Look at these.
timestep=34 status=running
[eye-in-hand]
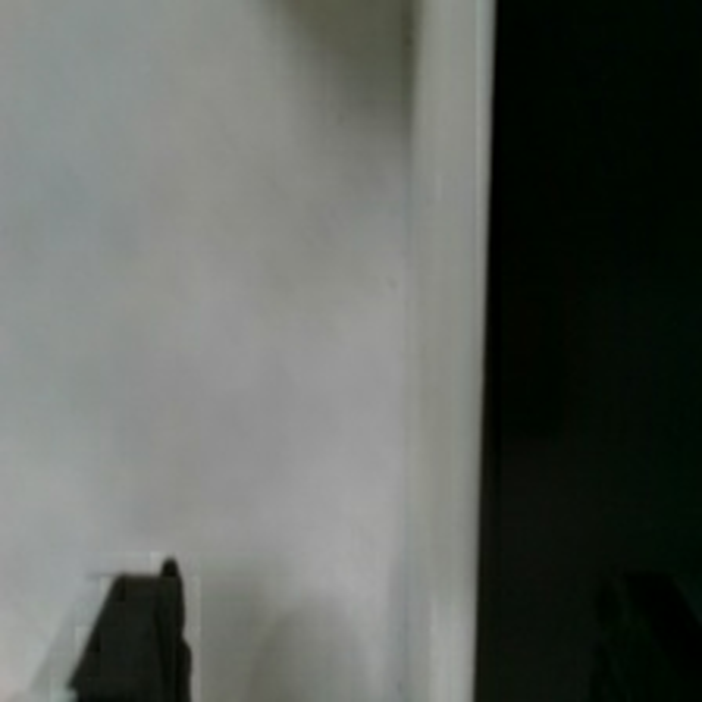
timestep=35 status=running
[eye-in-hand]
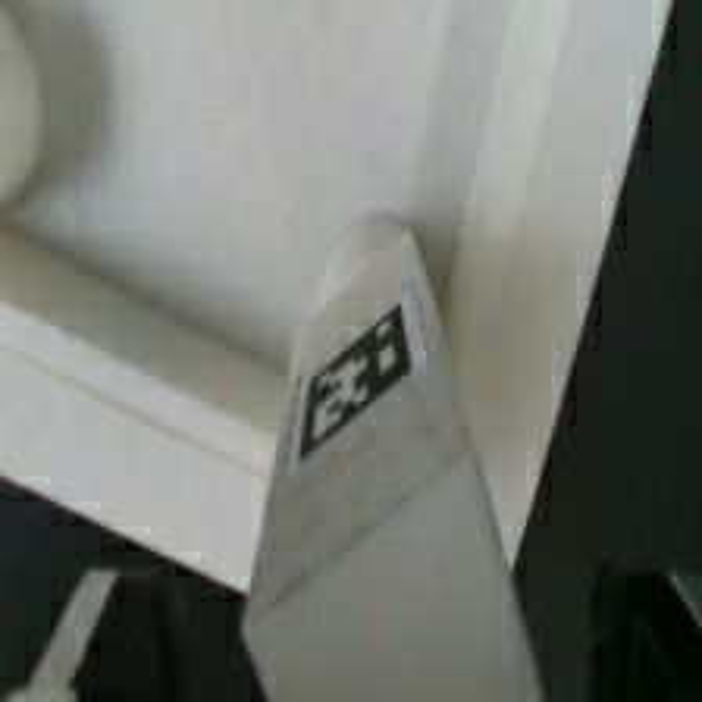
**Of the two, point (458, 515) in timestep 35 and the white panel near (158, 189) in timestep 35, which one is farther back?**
the white panel near (158, 189) in timestep 35

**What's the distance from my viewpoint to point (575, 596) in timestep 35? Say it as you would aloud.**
seventeen centimetres

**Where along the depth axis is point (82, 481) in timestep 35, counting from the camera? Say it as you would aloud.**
thirteen centimetres

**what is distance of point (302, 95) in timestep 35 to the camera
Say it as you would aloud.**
fourteen centimetres

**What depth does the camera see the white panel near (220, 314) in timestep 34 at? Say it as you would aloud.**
nine centimetres

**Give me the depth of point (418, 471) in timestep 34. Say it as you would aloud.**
ten centimetres

